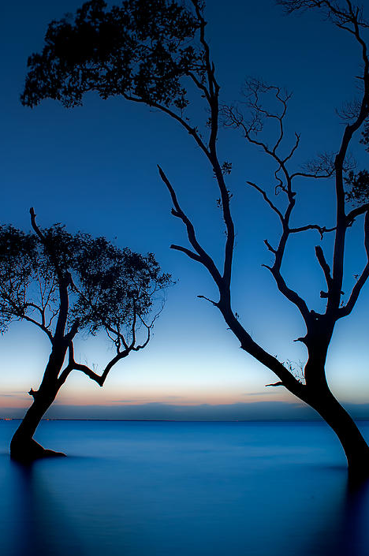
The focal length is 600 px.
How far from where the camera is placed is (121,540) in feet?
42.8

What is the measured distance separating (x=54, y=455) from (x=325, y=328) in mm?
19970

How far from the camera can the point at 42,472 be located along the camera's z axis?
27.1 m

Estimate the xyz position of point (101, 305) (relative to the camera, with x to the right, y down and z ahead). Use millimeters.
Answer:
(-4132, 1367, 29806)

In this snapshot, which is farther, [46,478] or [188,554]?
[46,478]

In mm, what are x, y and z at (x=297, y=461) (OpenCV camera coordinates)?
(7540, 12241, 40134)

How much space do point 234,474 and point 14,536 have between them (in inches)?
737

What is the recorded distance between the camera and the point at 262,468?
3433 centimetres

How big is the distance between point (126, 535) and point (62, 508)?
4.88 metres

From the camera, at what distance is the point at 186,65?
2034 centimetres

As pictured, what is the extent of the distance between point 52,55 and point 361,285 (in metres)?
13.3

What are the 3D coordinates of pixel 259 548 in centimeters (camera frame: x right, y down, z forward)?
(153, 551, 1229)

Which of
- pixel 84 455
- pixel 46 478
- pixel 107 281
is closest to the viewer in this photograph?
pixel 46 478

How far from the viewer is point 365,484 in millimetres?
20799

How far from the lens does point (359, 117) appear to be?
2164cm

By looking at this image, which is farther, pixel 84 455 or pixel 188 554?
pixel 84 455

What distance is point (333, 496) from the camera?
64.5 ft

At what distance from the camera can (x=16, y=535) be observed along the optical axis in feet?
46.9

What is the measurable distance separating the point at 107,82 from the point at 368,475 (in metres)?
16.5

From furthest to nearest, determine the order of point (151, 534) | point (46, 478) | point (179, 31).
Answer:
point (46, 478)
point (179, 31)
point (151, 534)

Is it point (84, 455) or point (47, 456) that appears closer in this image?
point (47, 456)

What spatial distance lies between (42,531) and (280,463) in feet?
89.8

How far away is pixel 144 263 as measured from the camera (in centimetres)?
3119
